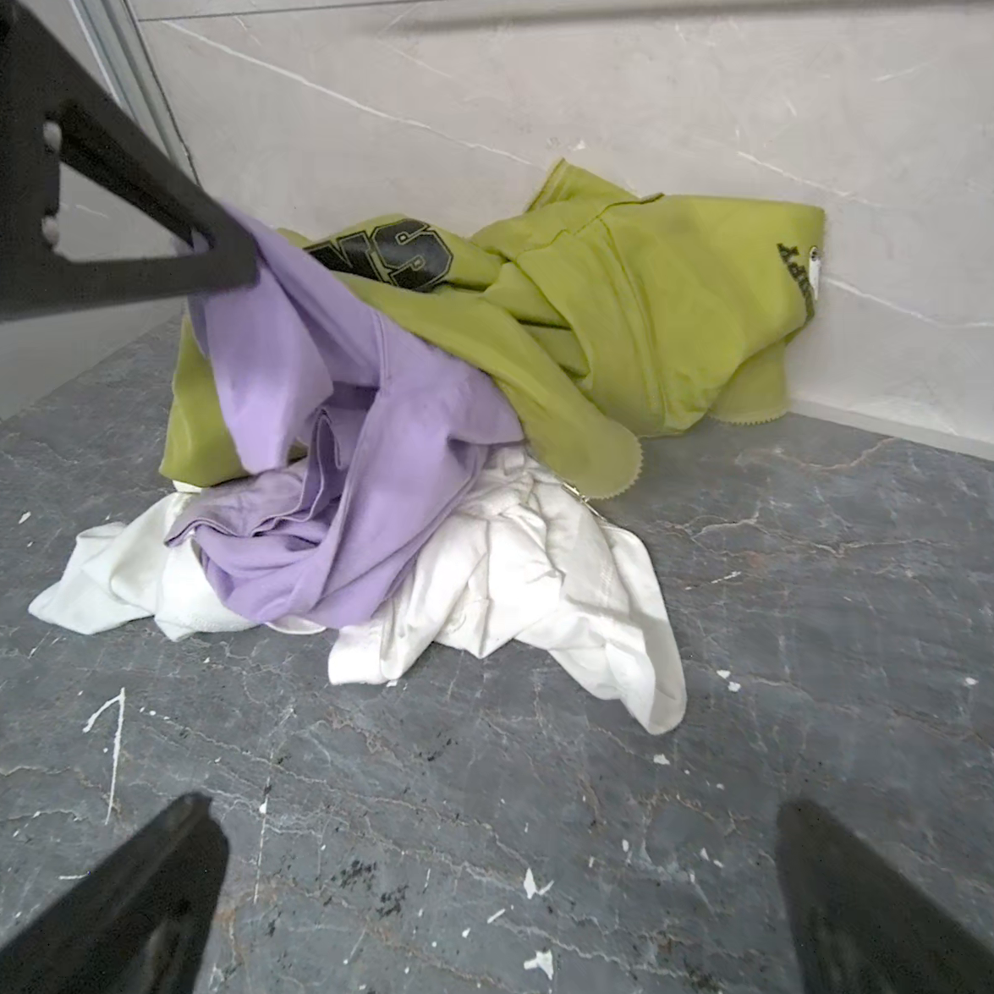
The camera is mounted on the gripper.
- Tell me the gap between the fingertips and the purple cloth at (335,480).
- Measured from the fingertips, the purple cloth at (335,480) is 204 millimeters away.
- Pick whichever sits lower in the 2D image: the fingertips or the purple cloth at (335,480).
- The fingertips are lower in the 2D image.
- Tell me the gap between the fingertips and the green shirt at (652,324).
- Measured from the fingertips, the green shirt at (652,324) is 286 millimeters away.
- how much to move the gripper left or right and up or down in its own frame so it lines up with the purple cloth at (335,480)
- In the gripper's own frame, pointing the fingers straight at the purple cloth at (335,480) calls for a shift of 75 millimeters left and 30 millimeters down.
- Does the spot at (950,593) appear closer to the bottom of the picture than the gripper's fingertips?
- No.
